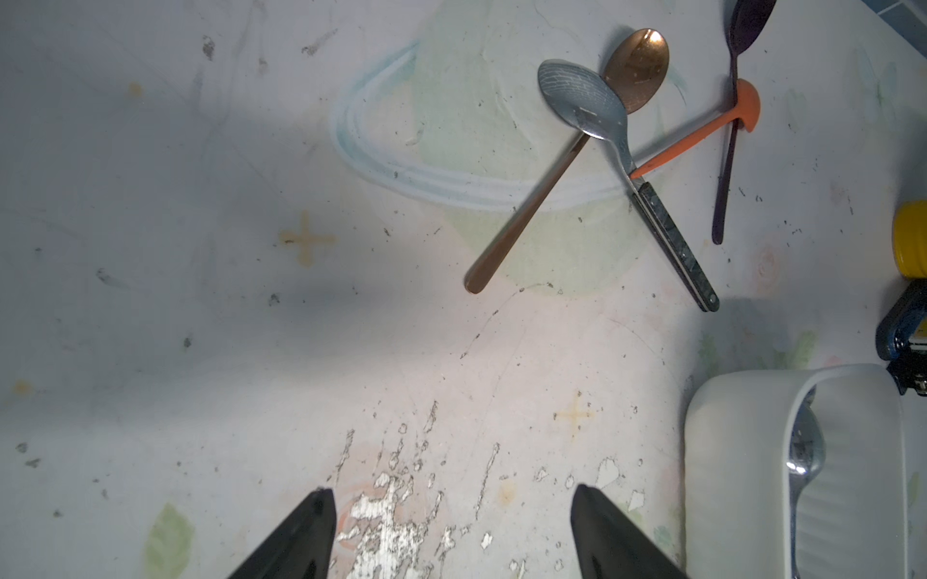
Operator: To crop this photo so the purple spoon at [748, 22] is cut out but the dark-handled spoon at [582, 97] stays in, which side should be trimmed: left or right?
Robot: Right
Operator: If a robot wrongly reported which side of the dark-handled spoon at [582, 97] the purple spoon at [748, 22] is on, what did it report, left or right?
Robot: Left
